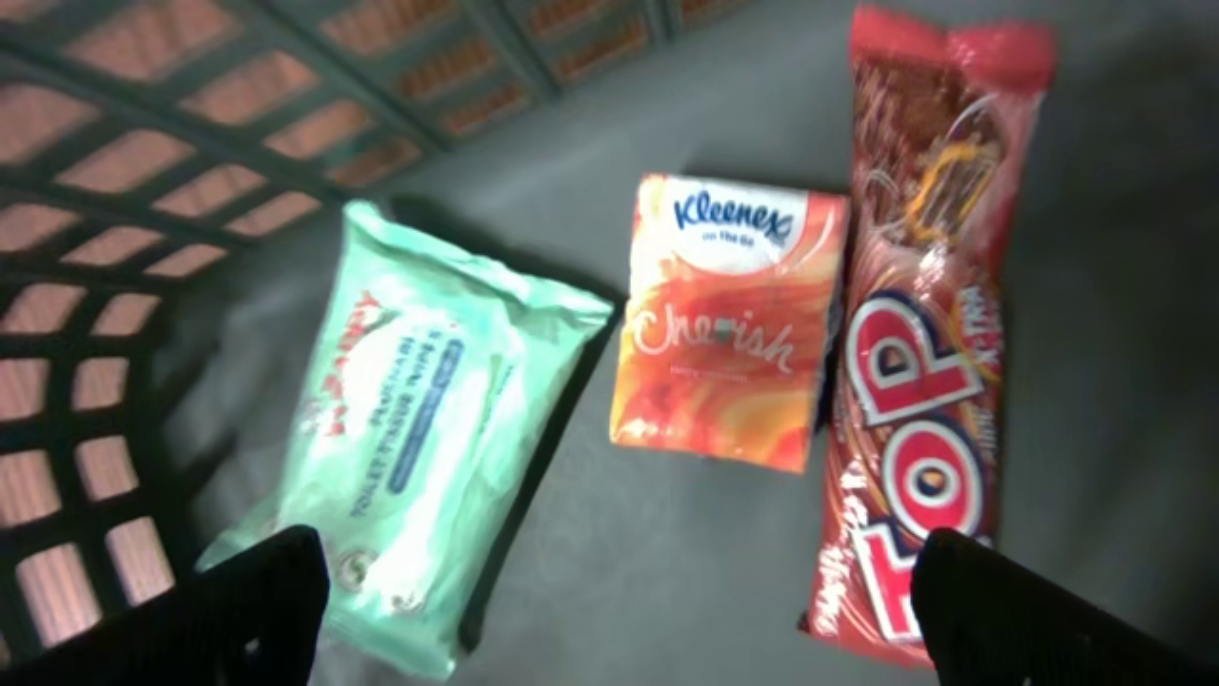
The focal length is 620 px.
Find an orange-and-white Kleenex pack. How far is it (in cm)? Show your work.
Pixel: (738, 241)
Edges: (704, 451), (746, 186)
Size in the image = √((746 - 704)² + (451 - 186)²) = 268 px
Real size ≈ 7.0 cm
Distance from the camera = focal length × real size / size in the image = 620 × 7.0 / 268 = 16.2 cm
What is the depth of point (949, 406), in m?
0.162
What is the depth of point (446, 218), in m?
0.198
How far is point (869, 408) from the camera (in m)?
0.166
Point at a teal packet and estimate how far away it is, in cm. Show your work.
Pixel: (454, 336)
Edges: (325, 630), (479, 258)
Size in the image = √((479 - 325)² + (630 - 258)²) = 403 px
Real size ≈ 12.3 cm
Distance from the camera = focal length × real size / size in the image = 620 × 12.3 / 403 = 18.9 cm
